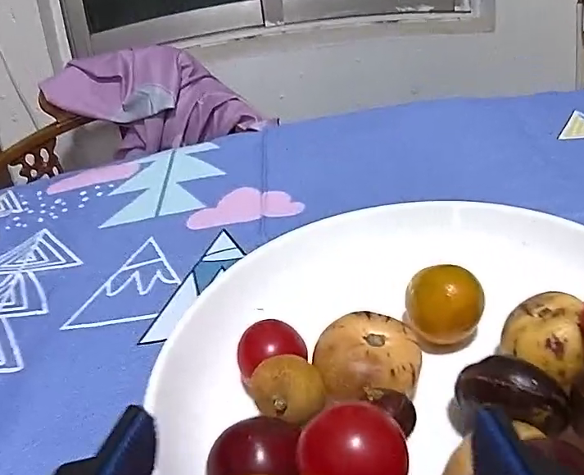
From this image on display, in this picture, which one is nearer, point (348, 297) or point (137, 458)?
point (137, 458)

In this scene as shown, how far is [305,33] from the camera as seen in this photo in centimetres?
121.5

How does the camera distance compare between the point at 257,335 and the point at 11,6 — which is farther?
the point at 11,6

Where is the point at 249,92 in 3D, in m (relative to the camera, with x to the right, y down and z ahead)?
(-0.111, -0.376, 1.266)

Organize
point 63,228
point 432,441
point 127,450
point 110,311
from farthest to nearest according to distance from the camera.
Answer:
point 63,228 > point 110,311 > point 432,441 > point 127,450

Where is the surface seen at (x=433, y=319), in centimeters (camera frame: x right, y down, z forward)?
(6.2, 3.5, 21.1)

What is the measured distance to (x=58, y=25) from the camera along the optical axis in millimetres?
1167

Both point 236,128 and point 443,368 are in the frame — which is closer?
point 443,368

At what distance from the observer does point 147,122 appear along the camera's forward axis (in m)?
0.955

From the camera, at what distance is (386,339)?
195 millimetres

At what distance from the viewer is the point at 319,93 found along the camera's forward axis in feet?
4.193

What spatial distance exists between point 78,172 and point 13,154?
0.556 m

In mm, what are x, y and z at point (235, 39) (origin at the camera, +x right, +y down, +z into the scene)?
(-146, -507, 1219)

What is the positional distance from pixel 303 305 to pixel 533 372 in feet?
0.415

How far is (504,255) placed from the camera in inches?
10.35

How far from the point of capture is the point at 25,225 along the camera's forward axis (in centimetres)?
41.3

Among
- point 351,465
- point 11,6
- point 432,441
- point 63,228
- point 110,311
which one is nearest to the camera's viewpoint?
point 351,465

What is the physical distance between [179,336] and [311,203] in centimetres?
18.4

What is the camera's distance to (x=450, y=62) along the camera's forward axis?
1255 millimetres

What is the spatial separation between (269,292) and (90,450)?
0.118 meters

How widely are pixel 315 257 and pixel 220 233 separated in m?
0.107

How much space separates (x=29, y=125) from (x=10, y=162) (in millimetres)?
372

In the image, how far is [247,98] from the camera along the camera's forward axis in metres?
1.273
